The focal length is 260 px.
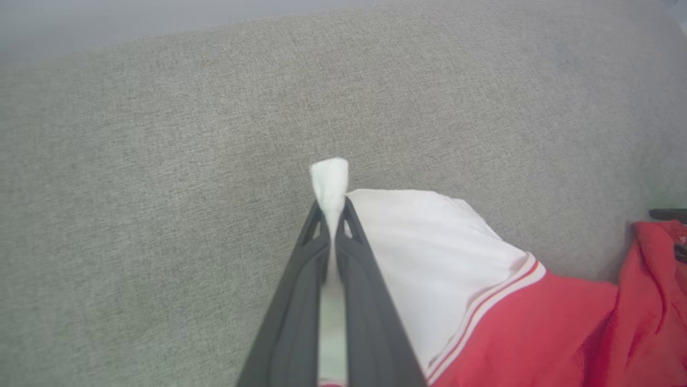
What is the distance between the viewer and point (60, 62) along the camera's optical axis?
176mm

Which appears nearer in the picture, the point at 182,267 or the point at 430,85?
the point at 182,267

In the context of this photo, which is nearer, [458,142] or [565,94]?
[458,142]

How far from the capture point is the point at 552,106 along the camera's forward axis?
24.7cm

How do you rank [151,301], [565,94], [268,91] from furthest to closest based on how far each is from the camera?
[565,94]
[268,91]
[151,301]

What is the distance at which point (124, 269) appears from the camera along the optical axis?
0.480 ft

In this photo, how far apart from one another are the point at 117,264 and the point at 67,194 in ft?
0.177

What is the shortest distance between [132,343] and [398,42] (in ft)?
0.934

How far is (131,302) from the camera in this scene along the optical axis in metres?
0.143

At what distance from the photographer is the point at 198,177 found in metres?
0.169

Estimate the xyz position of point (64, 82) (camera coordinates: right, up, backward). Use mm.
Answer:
(-190, 68, -171)

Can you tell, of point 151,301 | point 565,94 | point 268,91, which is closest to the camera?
point 151,301

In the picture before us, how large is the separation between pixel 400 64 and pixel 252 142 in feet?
0.459

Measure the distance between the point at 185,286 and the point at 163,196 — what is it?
2.22 inches

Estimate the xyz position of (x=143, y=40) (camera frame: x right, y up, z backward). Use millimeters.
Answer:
(-148, 106, -192)

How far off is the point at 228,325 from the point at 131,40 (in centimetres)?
21.3

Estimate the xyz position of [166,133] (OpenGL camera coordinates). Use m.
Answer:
(-0.116, 0.032, -0.173)

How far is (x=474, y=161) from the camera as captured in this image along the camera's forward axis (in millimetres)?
210

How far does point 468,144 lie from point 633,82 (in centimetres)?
27.2

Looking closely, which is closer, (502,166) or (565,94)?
(502,166)

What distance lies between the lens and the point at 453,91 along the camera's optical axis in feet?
0.742

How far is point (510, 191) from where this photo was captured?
210 mm

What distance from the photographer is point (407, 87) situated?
0.717 feet
